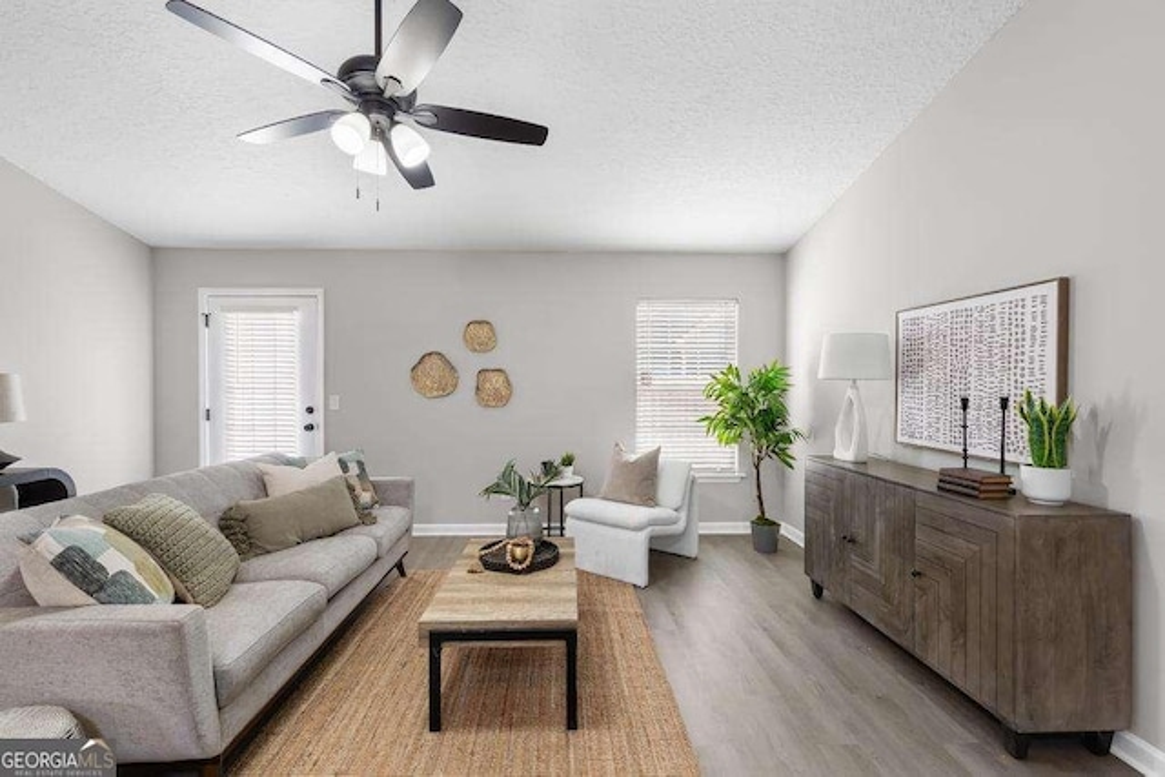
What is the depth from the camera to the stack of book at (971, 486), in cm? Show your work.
Edge pixels: (937, 478), (1015, 491)
Actual size across the line of sight ≈ 32.6 cm
Apparent size = √((1015 - 937)² + (491 - 478)²) = 79 px
Focal length ≈ 530 px
Depth = focal length · actual size / apparent size = 530 · 32.6 / 79 = 218.7 cm
